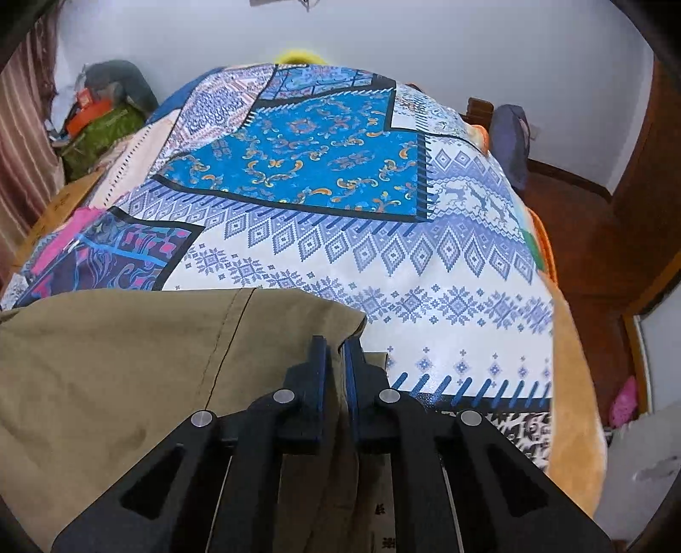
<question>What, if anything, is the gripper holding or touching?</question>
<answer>It appears to be gripping the edge of a piece of khaki-coloured fabric.</answer>
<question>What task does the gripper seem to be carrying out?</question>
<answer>It seems to be handling or folding a garment on a patterned surface.</answer>
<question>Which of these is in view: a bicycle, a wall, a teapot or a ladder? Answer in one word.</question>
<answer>Wall</answer>
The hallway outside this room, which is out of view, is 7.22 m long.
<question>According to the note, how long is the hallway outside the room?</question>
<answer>7.22 m</answer>
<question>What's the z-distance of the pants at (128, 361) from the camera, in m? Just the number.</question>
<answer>0.099</answer>
